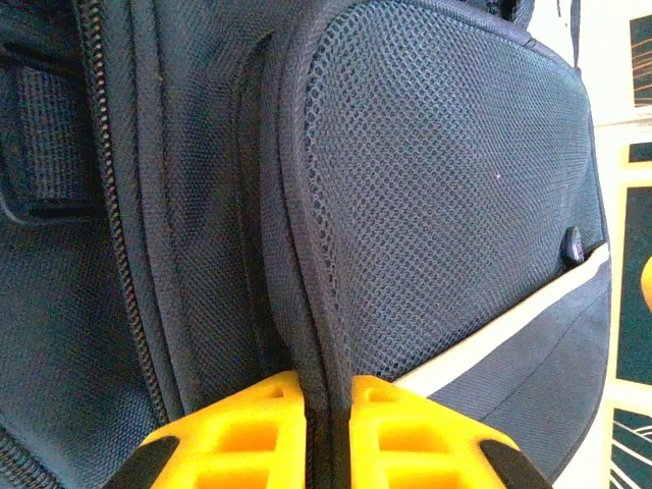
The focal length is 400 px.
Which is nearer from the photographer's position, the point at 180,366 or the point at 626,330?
the point at 180,366

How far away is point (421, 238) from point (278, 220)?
0.048 m

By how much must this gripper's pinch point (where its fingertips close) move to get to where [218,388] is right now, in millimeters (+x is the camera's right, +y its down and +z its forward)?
(-28, 1, 7)

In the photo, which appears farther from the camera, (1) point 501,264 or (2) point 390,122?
(1) point 501,264

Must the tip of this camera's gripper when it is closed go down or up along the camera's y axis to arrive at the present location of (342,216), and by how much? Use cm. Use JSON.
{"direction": "up", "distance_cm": 4.1}

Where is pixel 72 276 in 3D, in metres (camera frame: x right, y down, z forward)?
(-0.066, 0.008, 0.106)

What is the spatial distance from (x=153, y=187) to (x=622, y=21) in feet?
2.060

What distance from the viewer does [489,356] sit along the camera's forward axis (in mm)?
135

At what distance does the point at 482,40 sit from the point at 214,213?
10.5 centimetres

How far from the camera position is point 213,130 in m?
0.101

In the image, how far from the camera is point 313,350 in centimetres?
8.6

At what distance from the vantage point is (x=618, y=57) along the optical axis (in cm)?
54.8

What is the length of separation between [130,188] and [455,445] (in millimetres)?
82

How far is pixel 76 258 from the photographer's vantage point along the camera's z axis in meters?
0.105

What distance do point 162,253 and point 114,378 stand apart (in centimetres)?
4.8

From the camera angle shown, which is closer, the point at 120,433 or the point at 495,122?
the point at 120,433

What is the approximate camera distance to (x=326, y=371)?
0.281ft

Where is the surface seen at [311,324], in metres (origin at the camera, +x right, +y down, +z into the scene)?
(-0.003, 0.017, 0.087)

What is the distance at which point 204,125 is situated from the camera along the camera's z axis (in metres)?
0.100

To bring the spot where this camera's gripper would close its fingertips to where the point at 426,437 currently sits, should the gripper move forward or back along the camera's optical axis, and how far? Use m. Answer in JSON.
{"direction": "back", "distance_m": 0.022}

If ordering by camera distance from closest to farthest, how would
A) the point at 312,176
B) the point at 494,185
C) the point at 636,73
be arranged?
the point at 312,176 < the point at 494,185 < the point at 636,73

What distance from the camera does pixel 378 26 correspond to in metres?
0.100

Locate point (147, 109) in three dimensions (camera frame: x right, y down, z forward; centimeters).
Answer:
(-3.9, -3.1, 8.9)

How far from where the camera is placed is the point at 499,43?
142mm

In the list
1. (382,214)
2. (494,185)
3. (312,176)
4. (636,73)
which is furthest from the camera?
(636,73)

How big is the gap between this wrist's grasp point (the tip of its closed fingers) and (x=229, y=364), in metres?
0.027
